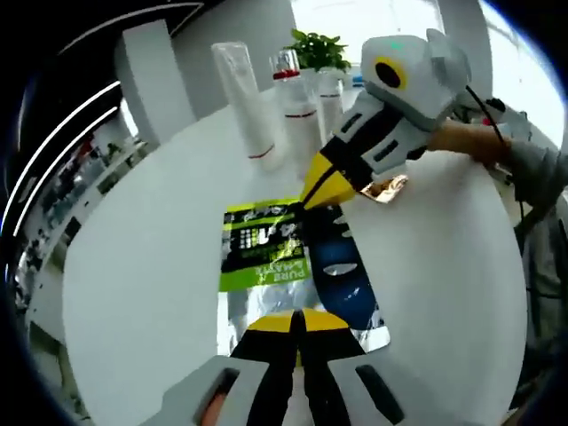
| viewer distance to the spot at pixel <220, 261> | 16.2 cm |
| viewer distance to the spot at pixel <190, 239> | 19.1 cm |
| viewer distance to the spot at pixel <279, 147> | 30.6 cm |
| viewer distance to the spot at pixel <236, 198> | 22.6 cm |
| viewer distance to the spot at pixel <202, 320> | 12.3 cm |
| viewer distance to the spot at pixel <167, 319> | 12.6 cm |
